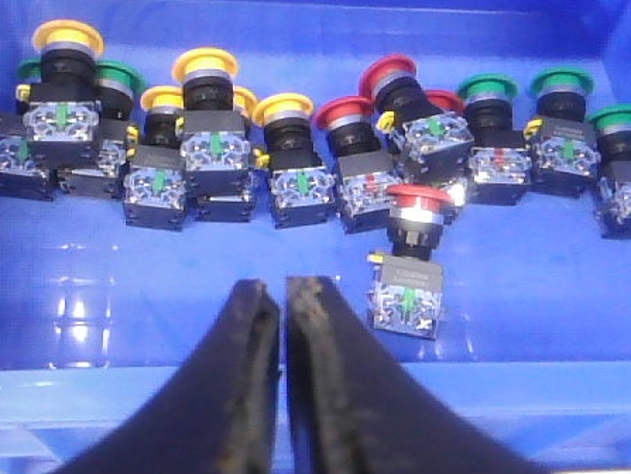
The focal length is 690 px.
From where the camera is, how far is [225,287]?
0.389 metres

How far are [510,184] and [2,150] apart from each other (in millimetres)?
288

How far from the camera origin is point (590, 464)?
0.357 metres

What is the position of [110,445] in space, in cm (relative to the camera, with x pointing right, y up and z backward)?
(-1.9, -1.9, -6.5)

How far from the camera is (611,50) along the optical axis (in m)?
0.482

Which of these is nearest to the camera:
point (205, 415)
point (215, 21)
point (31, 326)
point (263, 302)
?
point (205, 415)

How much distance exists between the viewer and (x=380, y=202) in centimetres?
39.3

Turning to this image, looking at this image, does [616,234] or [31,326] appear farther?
[616,234]

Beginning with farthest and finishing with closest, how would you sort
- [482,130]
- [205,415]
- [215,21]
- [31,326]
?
1. [215,21]
2. [482,130]
3. [31,326]
4. [205,415]

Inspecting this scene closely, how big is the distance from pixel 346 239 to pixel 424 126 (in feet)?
0.264

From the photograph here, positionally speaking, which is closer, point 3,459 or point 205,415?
point 205,415

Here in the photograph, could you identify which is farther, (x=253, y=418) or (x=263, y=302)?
(x=263, y=302)

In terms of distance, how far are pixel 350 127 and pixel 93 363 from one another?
194 mm

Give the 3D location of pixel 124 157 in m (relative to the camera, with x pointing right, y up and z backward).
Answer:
(-0.107, 0.044, -0.382)

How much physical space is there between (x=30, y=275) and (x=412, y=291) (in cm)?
20.5

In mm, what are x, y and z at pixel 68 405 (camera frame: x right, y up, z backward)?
(-70, -47, -199)

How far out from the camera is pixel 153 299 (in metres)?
0.379

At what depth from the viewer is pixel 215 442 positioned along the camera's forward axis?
64mm

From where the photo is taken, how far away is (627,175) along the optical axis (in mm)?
417

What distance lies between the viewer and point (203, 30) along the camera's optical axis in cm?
46.1

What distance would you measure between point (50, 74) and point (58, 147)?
0.045m

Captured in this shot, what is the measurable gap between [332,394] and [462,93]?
394mm

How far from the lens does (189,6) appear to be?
46.7 centimetres
